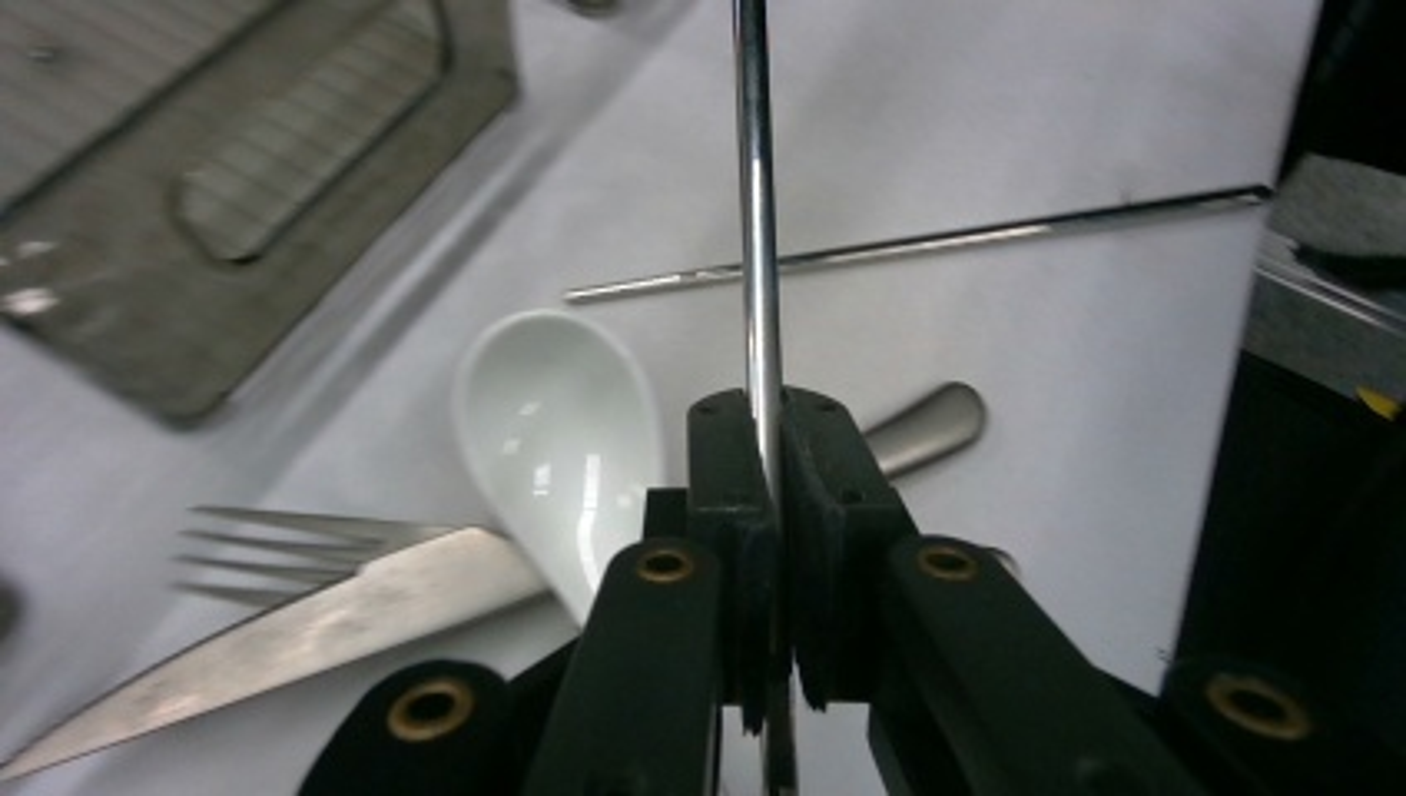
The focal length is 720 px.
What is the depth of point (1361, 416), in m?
0.312
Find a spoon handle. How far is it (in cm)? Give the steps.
Position in the image: (933, 426)
Endpoints: (916, 403), (943, 457)
Size in the image = sqrt((943 - 916)^2 + (457 - 403)^2) = 60 px
Physical size ≈ 1.6 cm
Depth = focal length * physical size / size in the image = 720 * 1.6 / 60 = 19.2 cm
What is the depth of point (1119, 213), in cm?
24.2
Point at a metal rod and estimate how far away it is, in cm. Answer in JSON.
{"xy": [1188, 207], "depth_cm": 24.7}
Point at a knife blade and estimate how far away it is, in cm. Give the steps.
Position in the image: (462, 575)
Endpoints: (251, 620), (275, 689)
Size in the image = sqrt((275 - 251)^2 + (689 - 620)^2) = 73 px
Physical size ≈ 1.5 cm
Depth = focal length * physical size / size in the image = 720 * 1.5 / 73 = 14.8 cm
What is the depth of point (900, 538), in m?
0.077
